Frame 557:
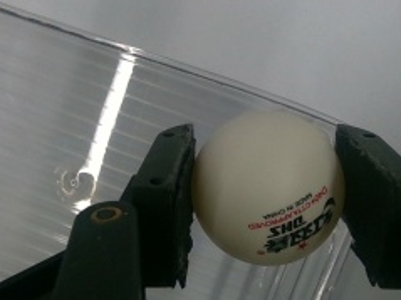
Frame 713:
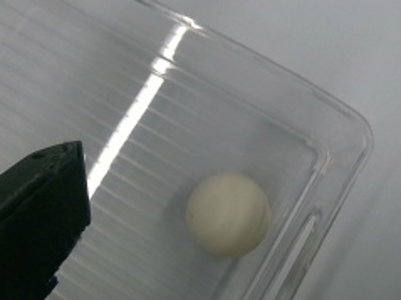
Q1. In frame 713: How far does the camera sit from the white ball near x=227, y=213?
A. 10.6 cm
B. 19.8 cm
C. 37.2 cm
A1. B. 19.8 cm

